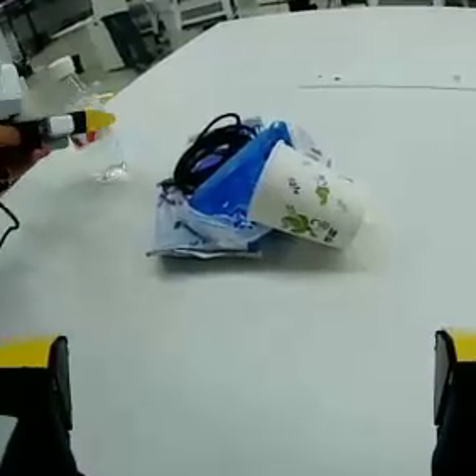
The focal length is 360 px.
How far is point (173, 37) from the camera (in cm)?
344.8
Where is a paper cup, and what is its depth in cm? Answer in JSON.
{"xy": [302, 201], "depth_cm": 25.4}
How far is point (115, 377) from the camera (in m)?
0.231
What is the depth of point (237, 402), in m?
0.201
